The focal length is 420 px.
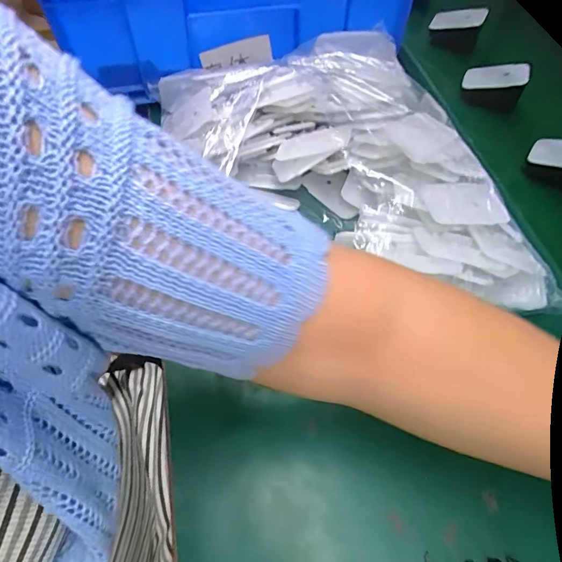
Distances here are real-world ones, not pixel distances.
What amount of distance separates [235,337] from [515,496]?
9.24 inches

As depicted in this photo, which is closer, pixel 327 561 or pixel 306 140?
pixel 327 561

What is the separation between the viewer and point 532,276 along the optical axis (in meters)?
0.337

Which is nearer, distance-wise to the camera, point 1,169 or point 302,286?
point 1,169

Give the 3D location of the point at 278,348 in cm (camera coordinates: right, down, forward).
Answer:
(-0.1, 2.8, 17.5)

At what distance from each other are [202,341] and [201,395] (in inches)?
6.34

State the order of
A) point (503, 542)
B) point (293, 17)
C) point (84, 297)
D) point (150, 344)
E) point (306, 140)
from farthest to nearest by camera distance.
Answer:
point (293, 17)
point (306, 140)
point (503, 542)
point (150, 344)
point (84, 297)

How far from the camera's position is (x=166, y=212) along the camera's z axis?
0.138m

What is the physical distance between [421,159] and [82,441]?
0.311 meters

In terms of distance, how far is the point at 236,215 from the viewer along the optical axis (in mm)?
156

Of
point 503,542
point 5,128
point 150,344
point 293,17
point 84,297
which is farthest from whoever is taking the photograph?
point 293,17

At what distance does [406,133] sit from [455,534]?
305 mm

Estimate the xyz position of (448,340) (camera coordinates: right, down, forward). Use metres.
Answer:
(0.072, 0.025, 0.181)

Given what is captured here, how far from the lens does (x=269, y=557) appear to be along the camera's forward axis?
265 millimetres

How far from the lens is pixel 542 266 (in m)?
0.349

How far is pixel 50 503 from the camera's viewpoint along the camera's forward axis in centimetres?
17.7

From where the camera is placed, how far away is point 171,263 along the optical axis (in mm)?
141

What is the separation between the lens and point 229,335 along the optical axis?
0.528ft

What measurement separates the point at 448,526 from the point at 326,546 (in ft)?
0.255

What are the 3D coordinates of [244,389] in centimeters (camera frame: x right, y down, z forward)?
(-2.7, 8.0, 31.1)

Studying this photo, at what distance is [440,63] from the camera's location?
0.657 metres

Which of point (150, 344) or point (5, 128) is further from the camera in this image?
point (150, 344)

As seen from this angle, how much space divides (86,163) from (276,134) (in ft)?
1.019
